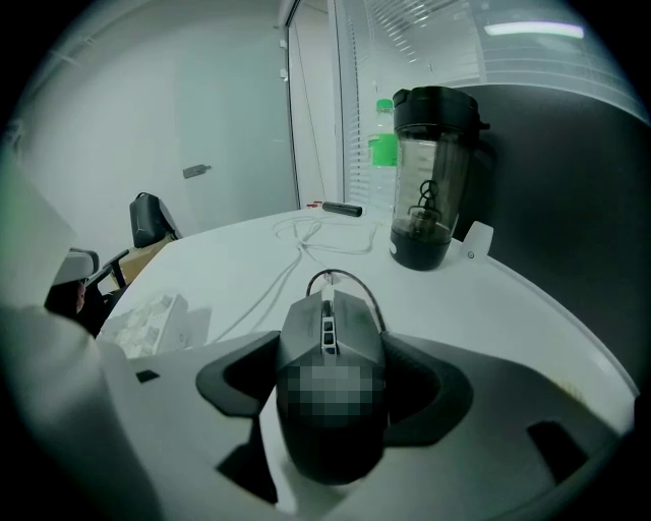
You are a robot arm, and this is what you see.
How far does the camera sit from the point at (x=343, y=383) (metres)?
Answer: 0.08 m
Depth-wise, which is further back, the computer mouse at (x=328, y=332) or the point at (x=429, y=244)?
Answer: the point at (x=429, y=244)
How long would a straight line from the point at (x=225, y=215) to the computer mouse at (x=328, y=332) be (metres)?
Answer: 1.37 m
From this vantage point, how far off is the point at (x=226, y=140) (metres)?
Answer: 0.85 m
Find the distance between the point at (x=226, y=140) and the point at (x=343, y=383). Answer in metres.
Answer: 1.45 m
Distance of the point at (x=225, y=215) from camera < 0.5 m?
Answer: no
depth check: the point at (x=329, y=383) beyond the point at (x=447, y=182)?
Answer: no
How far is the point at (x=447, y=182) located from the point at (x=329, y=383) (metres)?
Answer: 0.19 m
